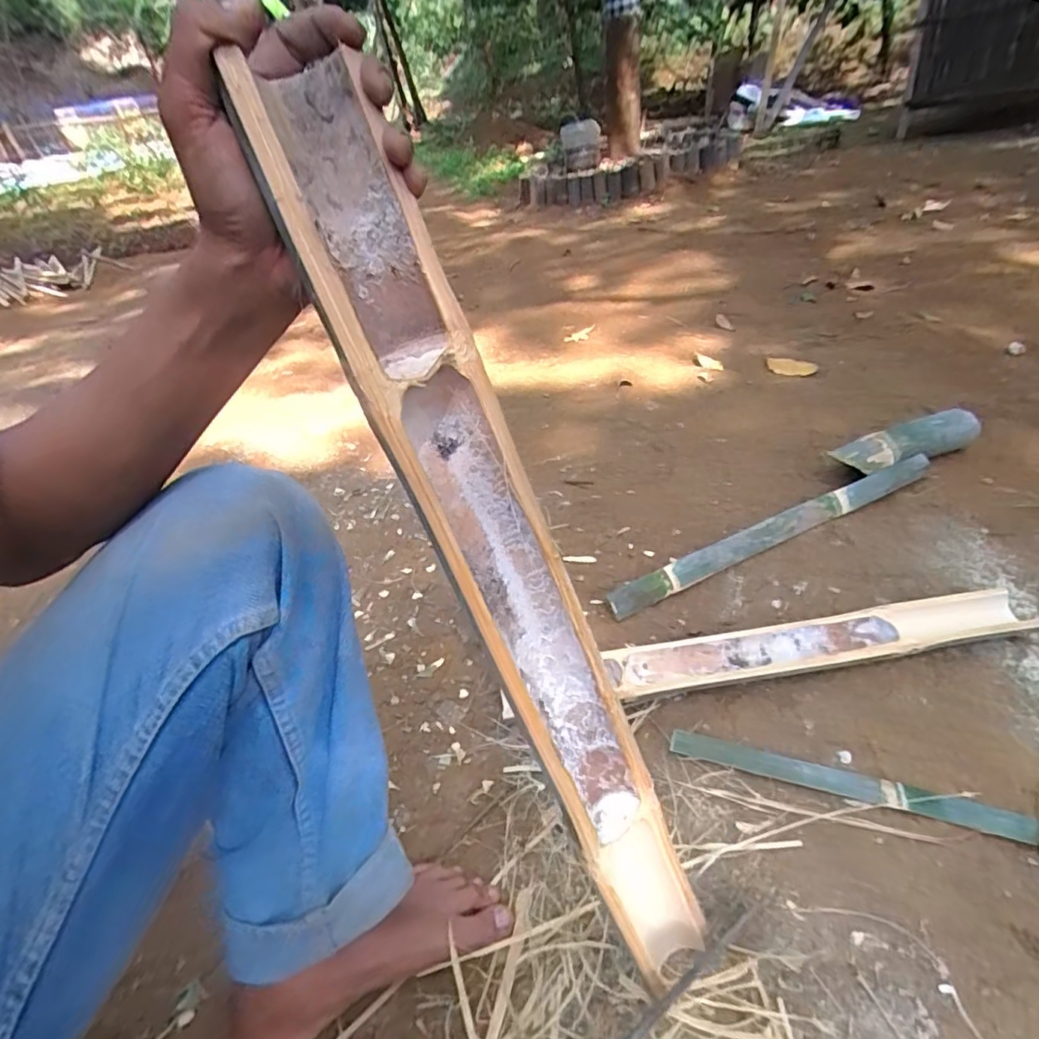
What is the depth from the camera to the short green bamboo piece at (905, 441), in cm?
104.8
